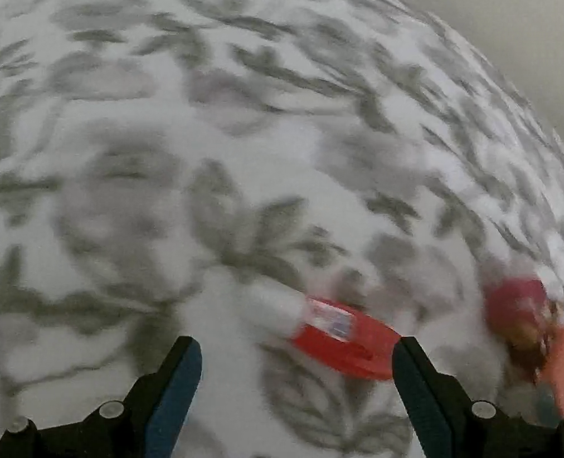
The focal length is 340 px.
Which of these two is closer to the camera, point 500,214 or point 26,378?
point 26,378

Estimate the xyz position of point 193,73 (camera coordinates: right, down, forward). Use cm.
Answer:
(-5.1, -9.0, 17.8)

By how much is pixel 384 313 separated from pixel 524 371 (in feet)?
0.399

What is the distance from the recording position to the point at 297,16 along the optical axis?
23.0 centimetres

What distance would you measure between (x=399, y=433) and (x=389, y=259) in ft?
0.293

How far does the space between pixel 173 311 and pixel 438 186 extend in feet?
0.561

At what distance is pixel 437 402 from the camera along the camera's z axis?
75 mm

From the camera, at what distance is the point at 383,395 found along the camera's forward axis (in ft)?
0.470

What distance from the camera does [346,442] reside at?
0.426 ft

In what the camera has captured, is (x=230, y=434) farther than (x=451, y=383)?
Yes

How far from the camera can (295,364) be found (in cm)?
13.7

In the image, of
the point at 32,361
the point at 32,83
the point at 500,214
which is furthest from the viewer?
the point at 500,214

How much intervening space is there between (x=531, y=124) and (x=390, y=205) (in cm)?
27.7

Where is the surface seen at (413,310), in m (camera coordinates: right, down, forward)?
(0.068, 0.042, 0.164)

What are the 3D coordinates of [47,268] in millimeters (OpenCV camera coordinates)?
(-98, 14, 118)

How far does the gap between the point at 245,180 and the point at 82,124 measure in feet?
0.288

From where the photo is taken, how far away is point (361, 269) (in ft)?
0.536

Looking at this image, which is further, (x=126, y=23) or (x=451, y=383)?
(x=126, y=23)

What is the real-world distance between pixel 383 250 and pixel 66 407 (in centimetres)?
16.5

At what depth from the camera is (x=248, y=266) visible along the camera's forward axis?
14.7cm

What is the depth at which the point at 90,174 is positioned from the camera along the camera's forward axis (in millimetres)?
137

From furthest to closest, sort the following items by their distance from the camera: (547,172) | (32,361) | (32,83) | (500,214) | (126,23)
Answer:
(547,172) → (500,214) → (126,23) → (32,83) → (32,361)

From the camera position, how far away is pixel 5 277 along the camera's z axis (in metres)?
0.110
